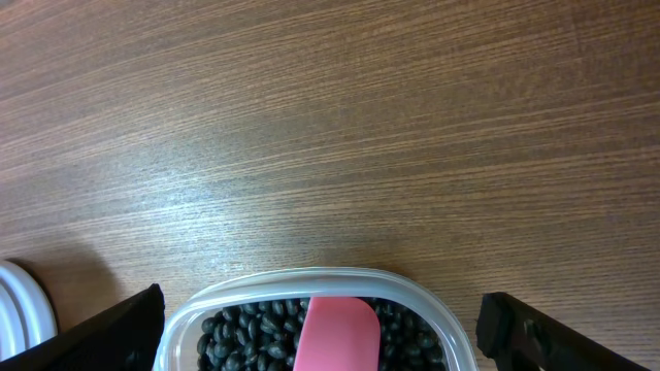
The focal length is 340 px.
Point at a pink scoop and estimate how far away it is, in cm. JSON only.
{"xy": [340, 336], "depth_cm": 14.7}
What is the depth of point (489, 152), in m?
0.20
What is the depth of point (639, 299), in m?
0.18
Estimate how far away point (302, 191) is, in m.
0.24
